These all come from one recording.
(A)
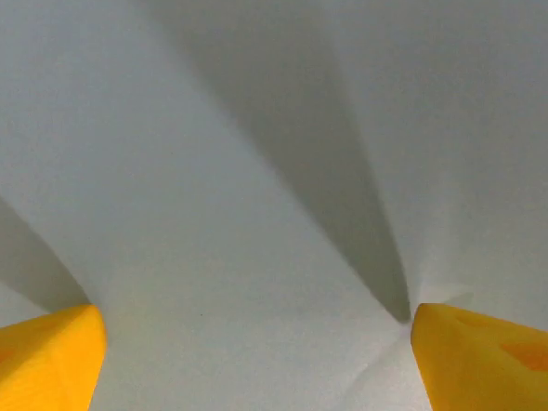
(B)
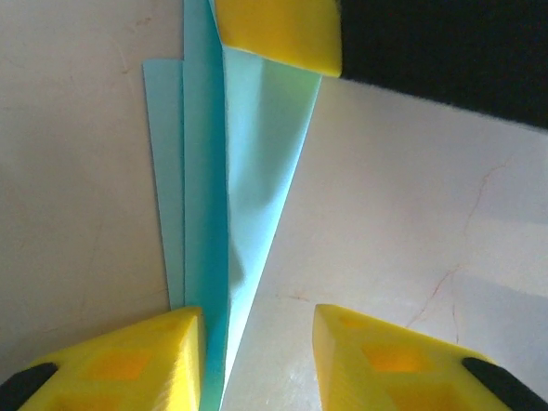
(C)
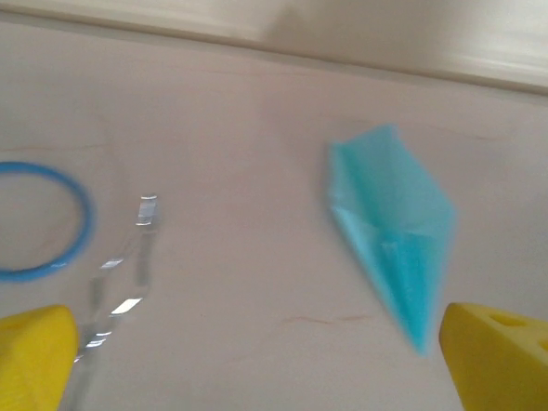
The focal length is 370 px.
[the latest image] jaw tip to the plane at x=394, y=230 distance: 27 cm.
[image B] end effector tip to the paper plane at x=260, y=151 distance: 5 cm.
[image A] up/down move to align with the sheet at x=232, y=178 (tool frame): Up 4 cm.
